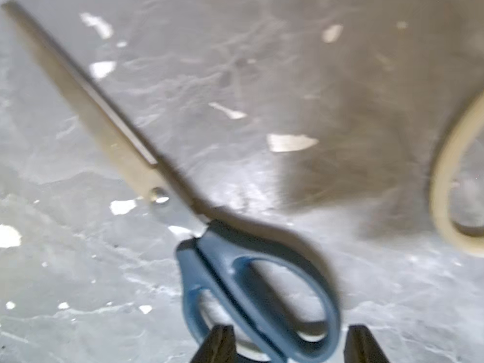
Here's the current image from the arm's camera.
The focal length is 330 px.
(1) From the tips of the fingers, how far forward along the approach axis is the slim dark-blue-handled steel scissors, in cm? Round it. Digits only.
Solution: 4
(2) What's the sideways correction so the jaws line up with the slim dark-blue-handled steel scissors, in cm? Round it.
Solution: left 3
